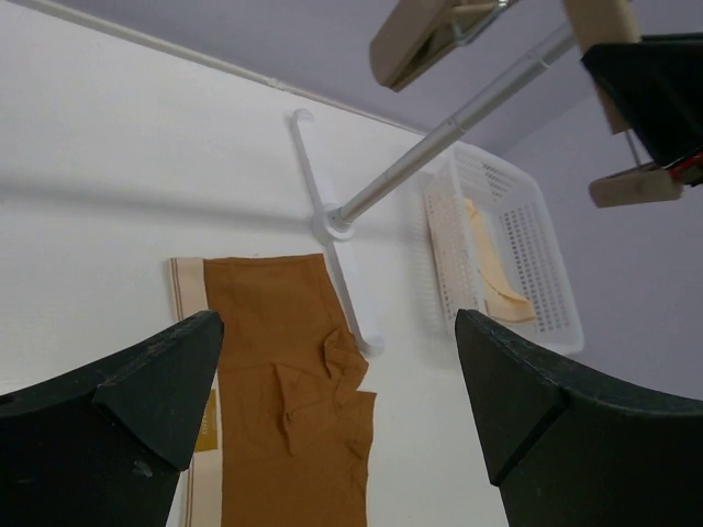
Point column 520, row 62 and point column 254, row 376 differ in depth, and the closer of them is point column 520, row 62.
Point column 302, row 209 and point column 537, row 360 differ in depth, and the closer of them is point column 537, row 360.
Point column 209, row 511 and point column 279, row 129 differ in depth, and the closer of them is point column 209, row 511.
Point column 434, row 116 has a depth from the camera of 829 mm.
